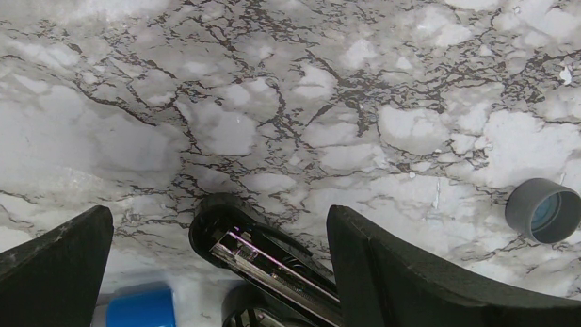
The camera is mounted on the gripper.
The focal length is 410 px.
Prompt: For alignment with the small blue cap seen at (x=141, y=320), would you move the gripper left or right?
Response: Left, I think.

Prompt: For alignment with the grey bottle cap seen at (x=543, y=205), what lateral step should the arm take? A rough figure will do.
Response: Roughly 0.18 m to the right.

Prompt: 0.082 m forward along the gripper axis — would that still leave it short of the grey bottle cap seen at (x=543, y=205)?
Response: no

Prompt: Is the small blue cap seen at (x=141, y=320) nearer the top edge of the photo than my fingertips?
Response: No.

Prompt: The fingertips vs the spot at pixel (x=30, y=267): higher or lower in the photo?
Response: The fingertips are higher in the photo.

